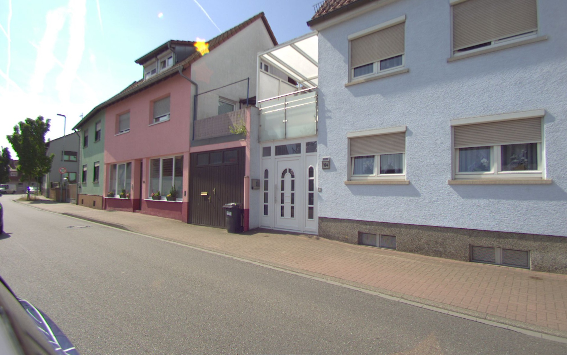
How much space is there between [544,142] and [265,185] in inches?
274

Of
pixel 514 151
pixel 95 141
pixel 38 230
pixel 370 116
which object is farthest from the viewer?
pixel 95 141

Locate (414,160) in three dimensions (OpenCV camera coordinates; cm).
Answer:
(310, -36, 673)

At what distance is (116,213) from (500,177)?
1499cm

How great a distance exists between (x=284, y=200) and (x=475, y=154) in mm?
5172

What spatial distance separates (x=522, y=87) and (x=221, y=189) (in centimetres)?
851

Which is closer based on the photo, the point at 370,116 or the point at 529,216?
the point at 529,216

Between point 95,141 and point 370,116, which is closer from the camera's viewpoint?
point 370,116

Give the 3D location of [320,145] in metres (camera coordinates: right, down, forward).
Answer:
(1.18, -0.85, 8.44)

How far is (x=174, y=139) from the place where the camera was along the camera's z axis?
1257 cm

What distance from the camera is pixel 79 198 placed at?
2299cm

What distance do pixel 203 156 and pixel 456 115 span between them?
9.08 metres

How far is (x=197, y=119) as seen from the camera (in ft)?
38.4

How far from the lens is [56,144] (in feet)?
127

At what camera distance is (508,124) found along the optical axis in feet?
18.8

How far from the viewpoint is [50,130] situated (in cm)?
3207

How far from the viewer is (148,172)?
14.4 meters

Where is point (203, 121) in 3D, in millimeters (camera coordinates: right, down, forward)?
(-2946, -2063, 11450)

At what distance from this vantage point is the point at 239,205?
939cm

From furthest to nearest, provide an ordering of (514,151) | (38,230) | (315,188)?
(38,230)
(315,188)
(514,151)

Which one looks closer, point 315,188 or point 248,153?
point 315,188

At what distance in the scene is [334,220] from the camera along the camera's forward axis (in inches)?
315

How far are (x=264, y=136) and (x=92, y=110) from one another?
13893 mm
